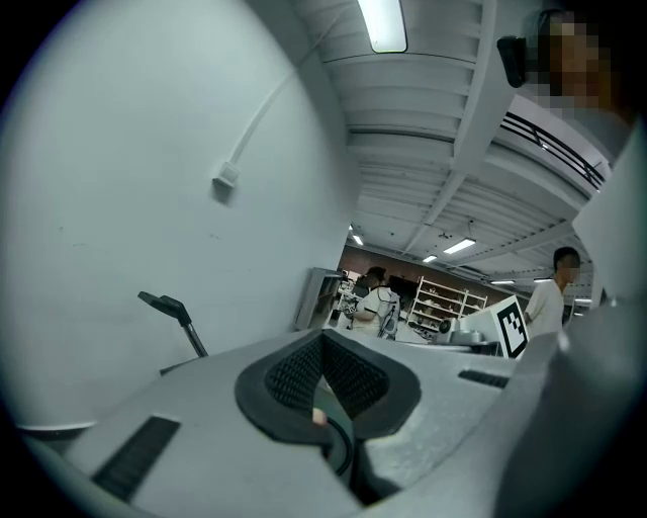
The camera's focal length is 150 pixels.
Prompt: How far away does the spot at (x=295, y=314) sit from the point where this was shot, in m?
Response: 1.47 metres

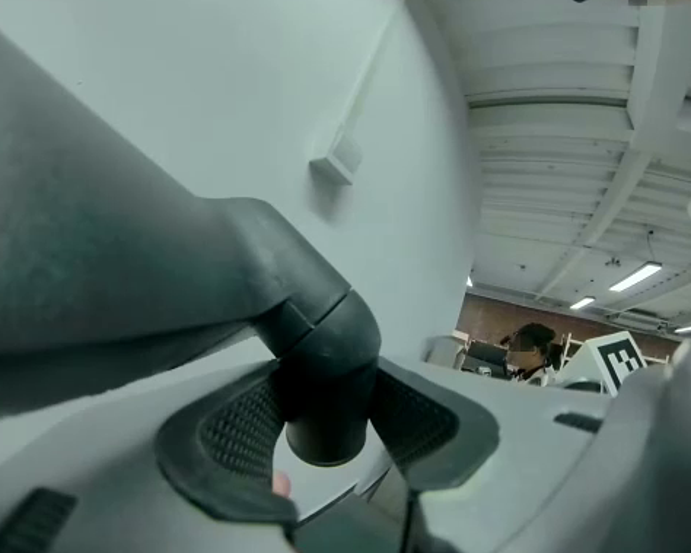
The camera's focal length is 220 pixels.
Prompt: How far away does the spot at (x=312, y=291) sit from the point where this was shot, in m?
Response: 0.09 metres

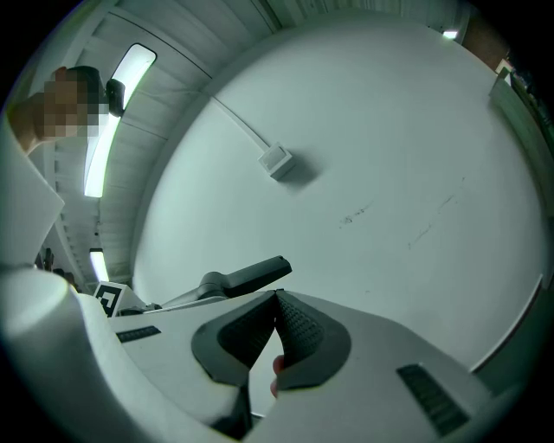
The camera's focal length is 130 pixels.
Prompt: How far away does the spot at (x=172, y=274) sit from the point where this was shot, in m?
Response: 0.74 metres

